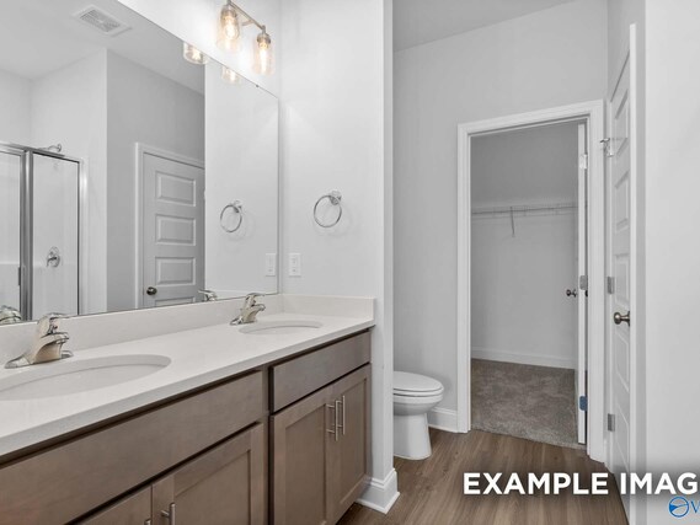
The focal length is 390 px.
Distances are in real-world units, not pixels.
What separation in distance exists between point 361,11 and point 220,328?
1.59 metres

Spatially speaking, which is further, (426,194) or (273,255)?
(426,194)

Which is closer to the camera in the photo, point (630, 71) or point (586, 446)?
point (630, 71)

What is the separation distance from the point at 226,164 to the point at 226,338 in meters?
0.88

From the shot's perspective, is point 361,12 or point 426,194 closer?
point 361,12

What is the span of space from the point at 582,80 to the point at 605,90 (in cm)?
14

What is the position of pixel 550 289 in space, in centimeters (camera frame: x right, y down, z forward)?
(204, 28, 398)

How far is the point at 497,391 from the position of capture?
325 centimetres

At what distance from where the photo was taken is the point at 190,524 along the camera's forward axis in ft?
3.03

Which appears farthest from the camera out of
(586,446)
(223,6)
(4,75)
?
(586,446)

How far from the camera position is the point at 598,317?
2.18 meters

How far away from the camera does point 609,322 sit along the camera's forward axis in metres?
2.11

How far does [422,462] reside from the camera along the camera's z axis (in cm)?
218

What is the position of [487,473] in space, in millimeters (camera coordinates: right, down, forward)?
(731, 1123, 2076)

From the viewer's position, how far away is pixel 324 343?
4.82ft

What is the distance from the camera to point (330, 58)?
195 centimetres

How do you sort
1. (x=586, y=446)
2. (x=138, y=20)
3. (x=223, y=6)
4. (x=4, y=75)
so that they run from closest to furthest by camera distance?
(x=4, y=75)
(x=138, y=20)
(x=223, y=6)
(x=586, y=446)

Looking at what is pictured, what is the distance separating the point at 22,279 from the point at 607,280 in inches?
101

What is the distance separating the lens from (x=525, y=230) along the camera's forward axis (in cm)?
413

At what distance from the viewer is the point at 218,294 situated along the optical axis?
1.78m

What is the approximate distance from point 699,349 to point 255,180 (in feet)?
6.34

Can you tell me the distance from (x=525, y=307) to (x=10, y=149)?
164 inches

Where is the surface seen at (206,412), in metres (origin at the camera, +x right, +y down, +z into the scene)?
(-0.35, 0.37, 0.97)
